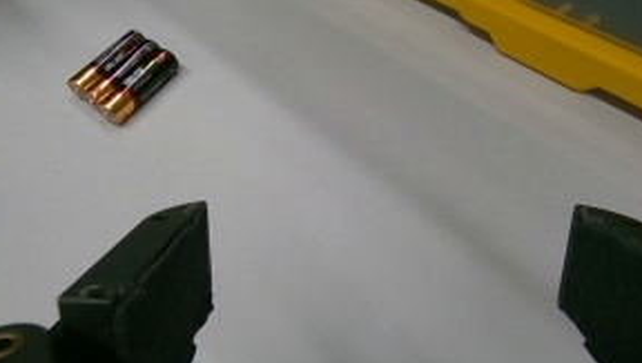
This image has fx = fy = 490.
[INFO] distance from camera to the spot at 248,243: 21 centimeters
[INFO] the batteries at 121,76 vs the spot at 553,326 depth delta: 9 centimeters
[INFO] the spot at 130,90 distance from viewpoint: 26 centimeters
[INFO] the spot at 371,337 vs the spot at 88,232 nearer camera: The spot at 371,337
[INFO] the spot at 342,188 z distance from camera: 22 centimeters
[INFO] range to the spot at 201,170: 23 centimeters
